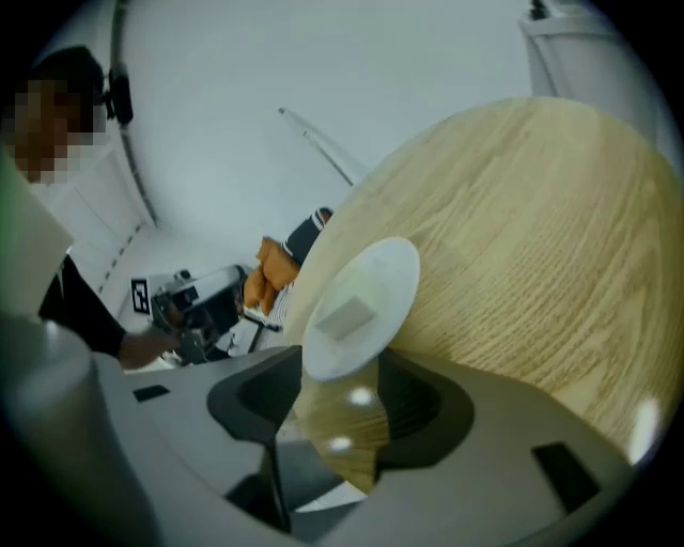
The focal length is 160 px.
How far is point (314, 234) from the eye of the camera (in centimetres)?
113.6

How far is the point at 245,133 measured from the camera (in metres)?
0.65

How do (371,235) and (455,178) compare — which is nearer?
(455,178)

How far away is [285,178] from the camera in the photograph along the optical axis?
2.894ft

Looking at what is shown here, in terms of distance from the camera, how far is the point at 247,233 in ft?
4.72

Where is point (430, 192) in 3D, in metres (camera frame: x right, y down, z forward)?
(0.112, -0.098, 0.177)

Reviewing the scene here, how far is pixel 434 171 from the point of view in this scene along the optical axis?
0.19 metres

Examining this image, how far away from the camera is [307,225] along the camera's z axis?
1124mm

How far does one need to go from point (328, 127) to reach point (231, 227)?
134.5cm

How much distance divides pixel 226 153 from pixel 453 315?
131.3 cm

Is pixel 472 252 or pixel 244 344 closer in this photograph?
pixel 472 252

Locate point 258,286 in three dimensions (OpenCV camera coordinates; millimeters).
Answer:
(-914, 179, 1654)

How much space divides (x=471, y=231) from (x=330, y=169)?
85.3 centimetres

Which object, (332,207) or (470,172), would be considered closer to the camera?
(470,172)

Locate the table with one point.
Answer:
(534,236)

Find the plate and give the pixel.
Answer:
[358,305]

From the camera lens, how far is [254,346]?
8.769 feet

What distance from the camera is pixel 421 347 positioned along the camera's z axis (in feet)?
0.33

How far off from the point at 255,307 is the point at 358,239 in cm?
197.2
